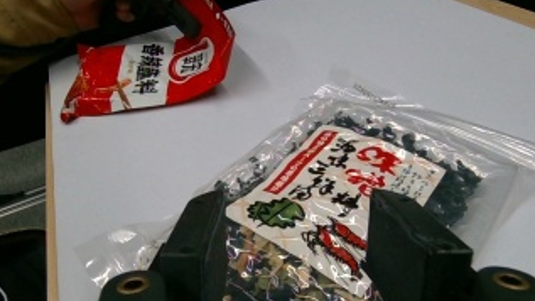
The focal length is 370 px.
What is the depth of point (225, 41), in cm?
37.9
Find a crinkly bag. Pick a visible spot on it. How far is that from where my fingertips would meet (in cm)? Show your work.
Where the fingertips would meet: at (295, 214), depth: about 11.2 cm
Crinkly bag: at (134, 76), depth: about 40.4 cm
Forward = object depth - fingertip depth = 40.4 - 11.2 = 29.2 cm
Right of the fingertips: about -15.4 cm
Down from the fingertips: about -13.4 cm
Distance = sqrt(forward^2 + right^2 + down^2) = sqrt(29.2^2 + (-15.4)^2 + (-13.4)^2) = 35.6 cm
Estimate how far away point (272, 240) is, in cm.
21.2
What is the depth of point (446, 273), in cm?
7.2
